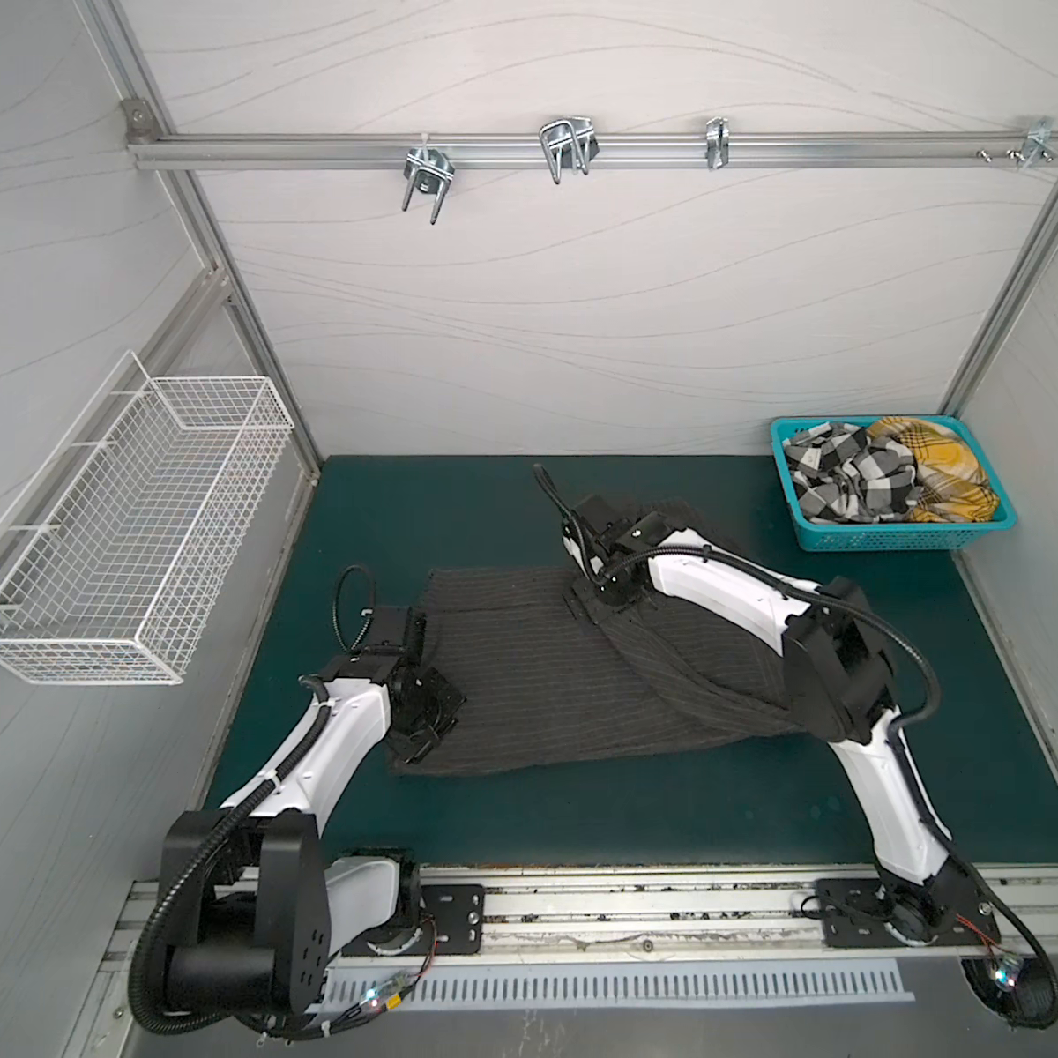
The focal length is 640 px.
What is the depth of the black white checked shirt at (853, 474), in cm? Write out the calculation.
True span ≈ 16.4 cm
Endpoints: (853, 425), (853, 522)
Span in the image = 522 − 425 = 97 px
Depth = focal length × true span / span in the image = 640 × 16.4 / 97 = 108.2 cm
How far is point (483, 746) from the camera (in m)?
0.884
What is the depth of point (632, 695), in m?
0.939
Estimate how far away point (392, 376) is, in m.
1.129
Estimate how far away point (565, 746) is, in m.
0.885
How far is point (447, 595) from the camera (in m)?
1.053
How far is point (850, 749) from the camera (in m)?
0.588
